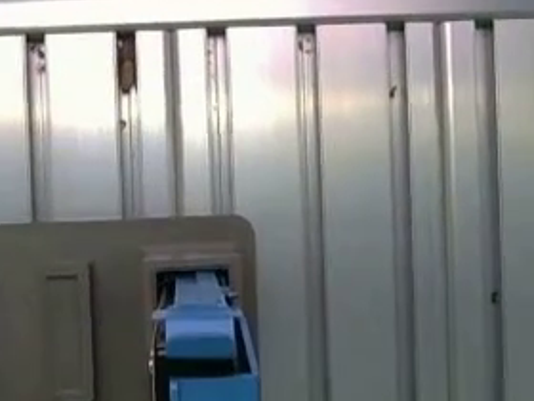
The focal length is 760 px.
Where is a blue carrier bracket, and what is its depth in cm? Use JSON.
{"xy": [205, 327], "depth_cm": 17.5}
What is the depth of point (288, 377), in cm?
33.8
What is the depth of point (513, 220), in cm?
34.0
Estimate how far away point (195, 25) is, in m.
0.34
